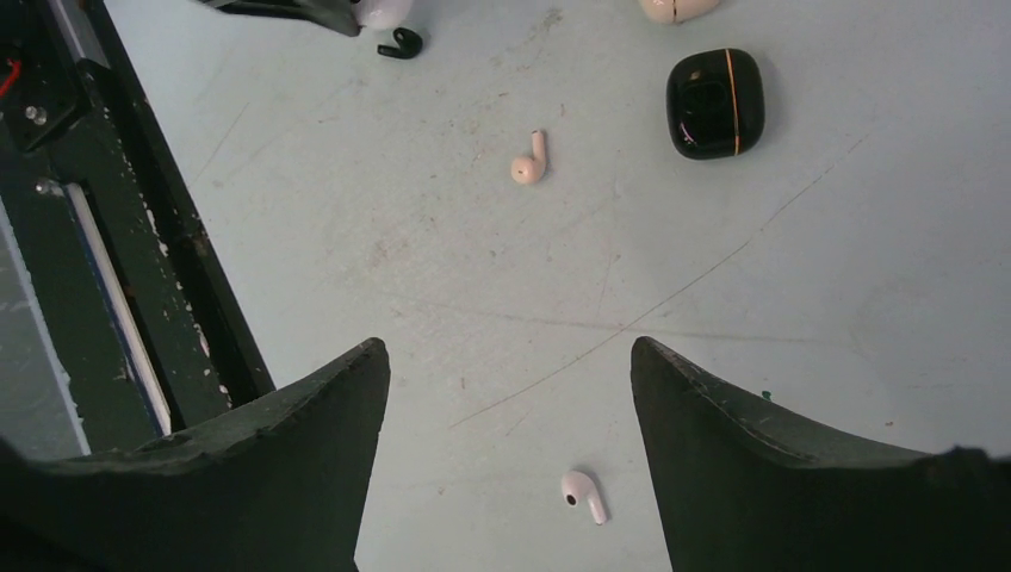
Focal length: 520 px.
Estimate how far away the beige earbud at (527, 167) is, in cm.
30.0
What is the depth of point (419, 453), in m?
0.30
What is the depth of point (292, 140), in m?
0.34
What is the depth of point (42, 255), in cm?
38.4
